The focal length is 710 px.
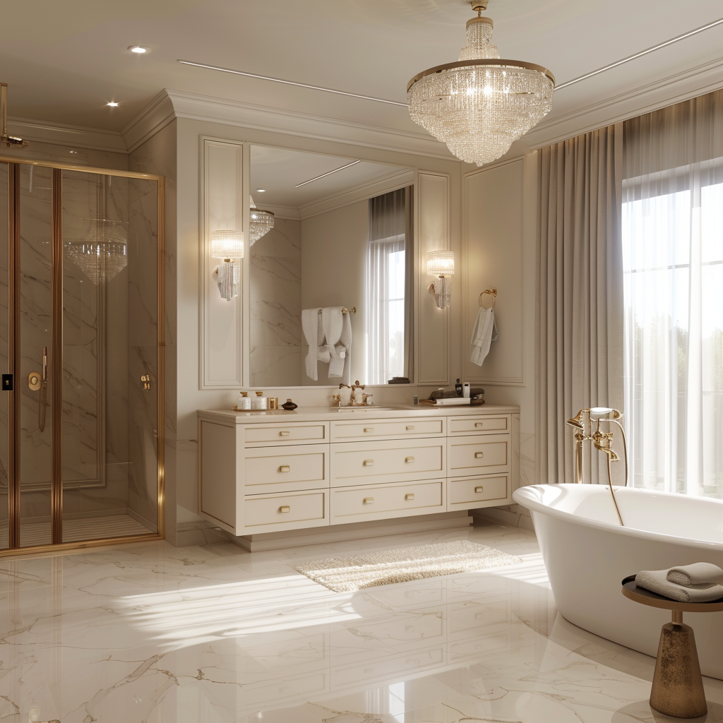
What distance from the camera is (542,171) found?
186 inches

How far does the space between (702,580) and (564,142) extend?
3.13 metres

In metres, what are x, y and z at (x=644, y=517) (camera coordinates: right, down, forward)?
(1.35, 0.75, 3.39)

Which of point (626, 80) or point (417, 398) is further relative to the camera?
point (417, 398)

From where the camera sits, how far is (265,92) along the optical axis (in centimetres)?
429

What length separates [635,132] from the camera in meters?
4.16

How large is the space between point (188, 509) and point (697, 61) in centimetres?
383

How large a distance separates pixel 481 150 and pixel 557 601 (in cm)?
202

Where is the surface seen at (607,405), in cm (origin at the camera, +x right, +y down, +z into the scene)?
(148, 26, 427)

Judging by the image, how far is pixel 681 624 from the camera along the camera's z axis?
2.34 metres

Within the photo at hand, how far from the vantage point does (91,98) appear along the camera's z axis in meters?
4.35

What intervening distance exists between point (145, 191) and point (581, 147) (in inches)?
109

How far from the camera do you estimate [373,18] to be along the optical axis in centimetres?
335

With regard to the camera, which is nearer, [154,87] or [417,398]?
[154,87]

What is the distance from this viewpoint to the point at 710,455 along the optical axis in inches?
147

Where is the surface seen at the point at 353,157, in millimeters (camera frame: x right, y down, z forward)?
(-57, -1434, 4992)

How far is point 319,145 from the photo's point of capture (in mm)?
4848

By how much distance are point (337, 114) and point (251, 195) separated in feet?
2.58

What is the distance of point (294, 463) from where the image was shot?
13.6ft

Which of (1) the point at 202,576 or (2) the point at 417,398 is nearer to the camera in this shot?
(1) the point at 202,576

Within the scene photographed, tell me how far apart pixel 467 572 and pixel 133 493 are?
2135 millimetres
